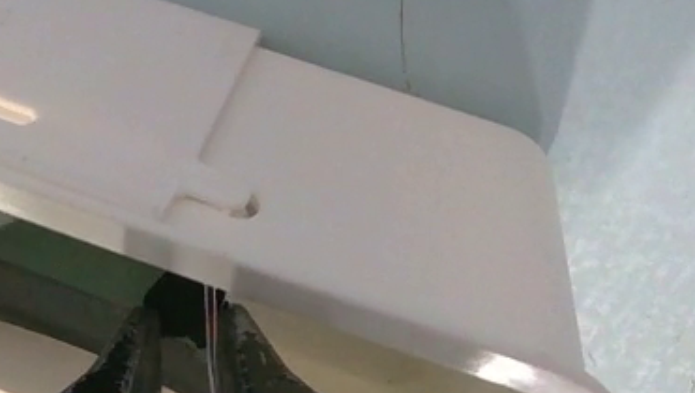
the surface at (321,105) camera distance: 14.0 centimeters.
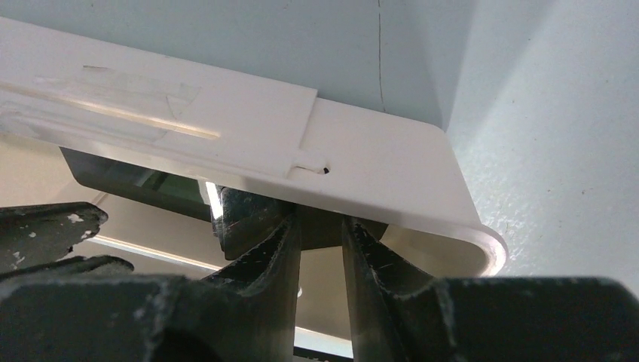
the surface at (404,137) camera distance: 12.1 centimeters.
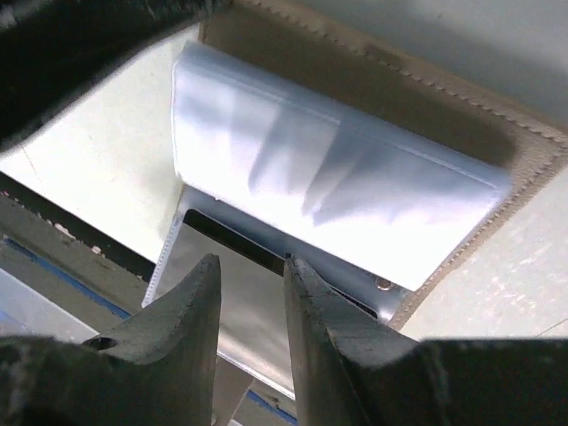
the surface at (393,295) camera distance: 16.1 centimeters.
